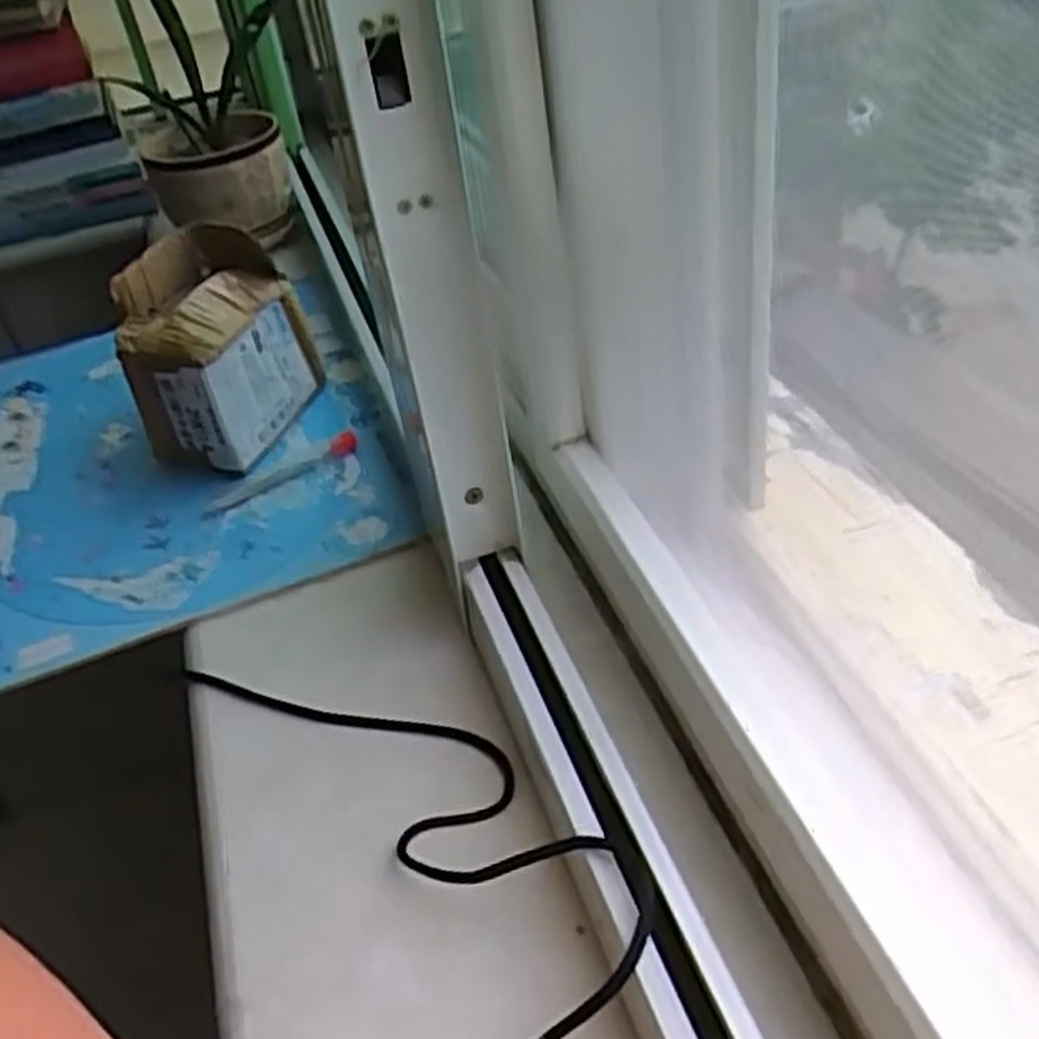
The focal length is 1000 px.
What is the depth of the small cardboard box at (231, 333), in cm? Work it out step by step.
Endpoints: (172, 231), (257, 462)
True span ≈ 16.7 cm
Span in pixels = √((257 - 172)² + (462 - 231)²) = 246 px
Distance = focal length · true span / span in pixels = 1000 · 16.7 / 246 = 67.9 cm
